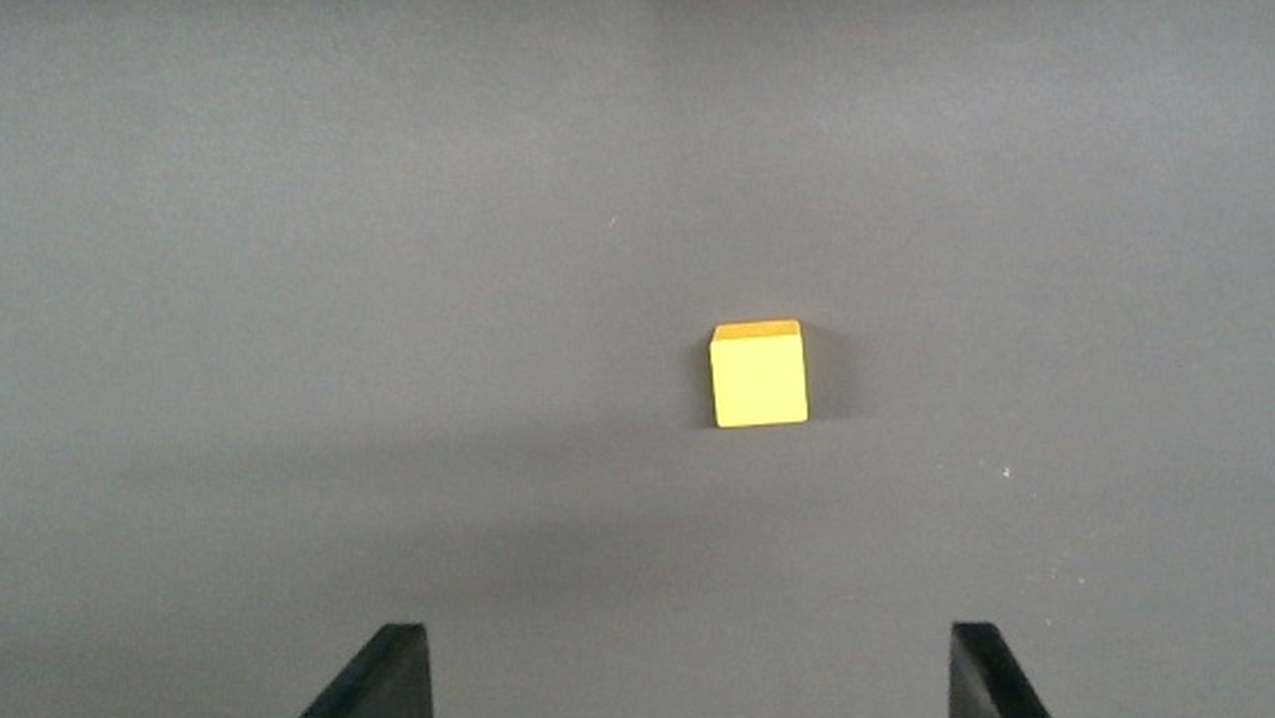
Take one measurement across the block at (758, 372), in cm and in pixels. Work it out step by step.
Actual size ≈ 4.9 cm
Endpoints: (714, 376), (803, 370)
Size in the image = √((803 - 714)² + (376 - 370)²) = 89 px
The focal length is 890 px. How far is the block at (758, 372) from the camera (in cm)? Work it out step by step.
Depth = focal length × actual size / size in the image = 890 × 4.9 / 89 = 49.0 cm
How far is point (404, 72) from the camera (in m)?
0.520
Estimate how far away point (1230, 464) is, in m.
0.545
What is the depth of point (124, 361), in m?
0.560
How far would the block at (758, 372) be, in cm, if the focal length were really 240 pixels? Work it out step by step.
Depth = focal length × actual size / size in the image = 240 × 4.9 / 89 = 13.2 cm
